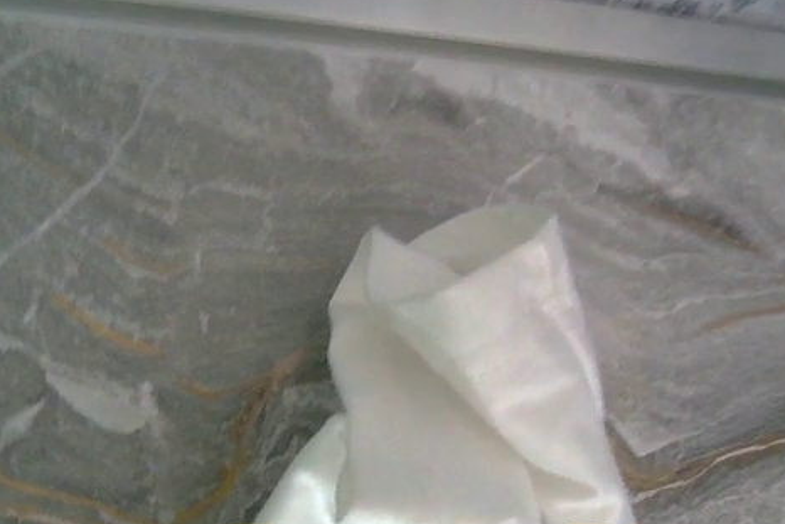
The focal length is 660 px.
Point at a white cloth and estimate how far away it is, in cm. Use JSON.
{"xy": [421, 514], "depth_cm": 13.3}
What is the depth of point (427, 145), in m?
0.20
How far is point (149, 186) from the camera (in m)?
0.18
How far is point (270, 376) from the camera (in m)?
0.18
